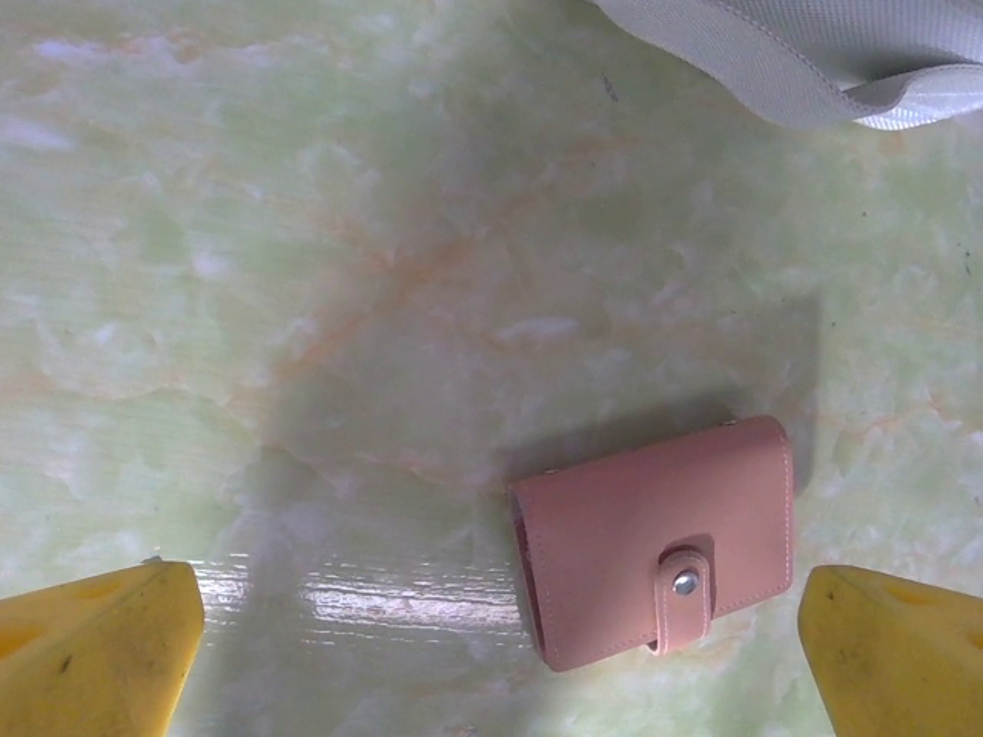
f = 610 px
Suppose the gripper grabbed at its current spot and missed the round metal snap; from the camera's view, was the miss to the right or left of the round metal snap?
left
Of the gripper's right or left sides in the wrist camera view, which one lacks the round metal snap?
left
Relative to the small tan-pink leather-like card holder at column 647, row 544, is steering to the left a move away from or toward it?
away from
